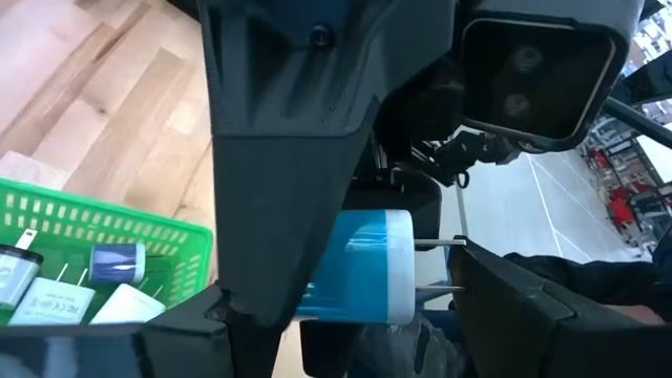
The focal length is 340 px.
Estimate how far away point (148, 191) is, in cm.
32.2
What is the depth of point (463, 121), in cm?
13.9
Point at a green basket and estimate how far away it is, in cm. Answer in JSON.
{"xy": [78, 222], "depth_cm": 24.9}
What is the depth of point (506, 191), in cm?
305.3
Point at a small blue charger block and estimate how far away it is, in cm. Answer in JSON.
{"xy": [360, 292], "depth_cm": 7.9}
